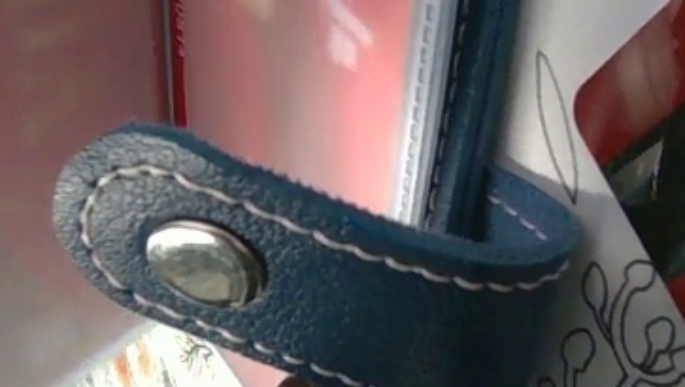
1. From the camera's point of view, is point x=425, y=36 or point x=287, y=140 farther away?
point x=287, y=140
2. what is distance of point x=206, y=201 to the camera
6.3 cm
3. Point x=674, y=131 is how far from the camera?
6.2 cm
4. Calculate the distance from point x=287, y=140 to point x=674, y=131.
5.1 cm
